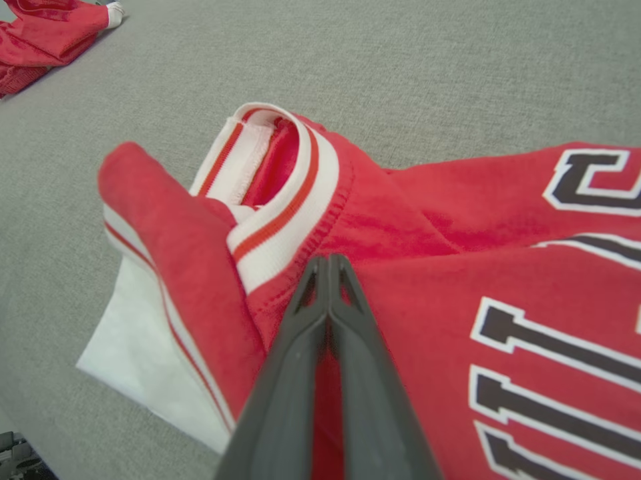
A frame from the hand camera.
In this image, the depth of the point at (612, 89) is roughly 17 cm.
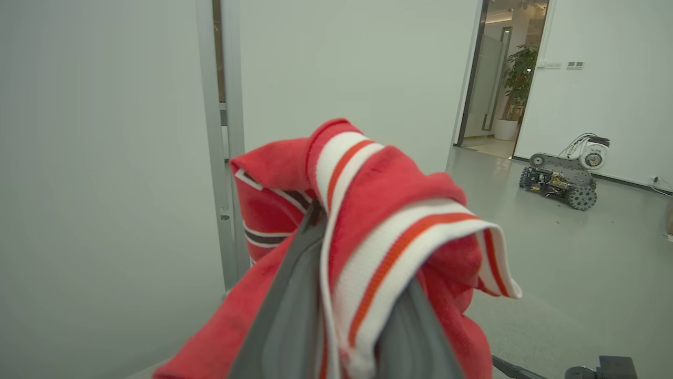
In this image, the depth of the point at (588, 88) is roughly 243 cm.
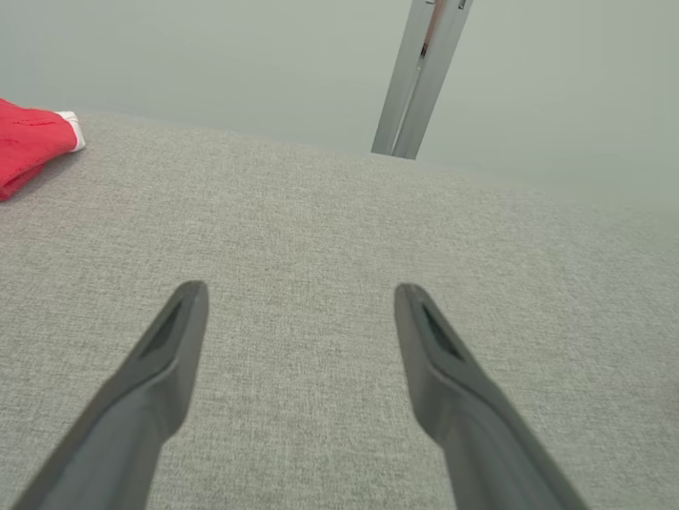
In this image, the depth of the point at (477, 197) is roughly 39 cm.
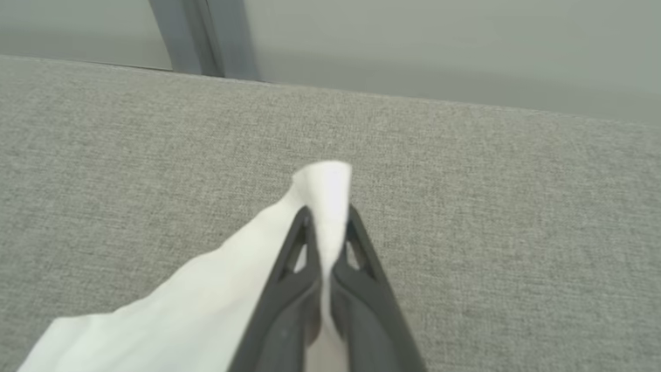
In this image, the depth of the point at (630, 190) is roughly 19 cm.
